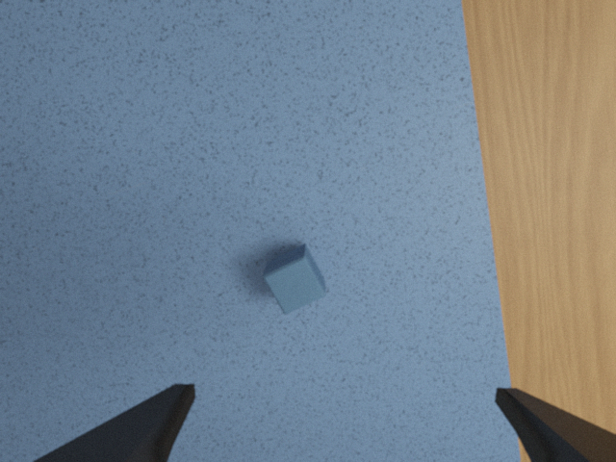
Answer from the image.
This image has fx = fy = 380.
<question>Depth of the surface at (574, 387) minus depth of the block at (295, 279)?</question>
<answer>4.9 centimeters</answer>
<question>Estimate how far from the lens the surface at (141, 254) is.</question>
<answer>25.3 centimeters</answer>
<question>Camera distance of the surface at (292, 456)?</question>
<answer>29.2 centimeters</answer>
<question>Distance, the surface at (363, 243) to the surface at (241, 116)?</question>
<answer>11.0 centimeters</answer>
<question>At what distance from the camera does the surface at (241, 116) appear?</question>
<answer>23.0 centimeters</answer>
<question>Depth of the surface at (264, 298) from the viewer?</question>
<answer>26.0 centimeters</answer>
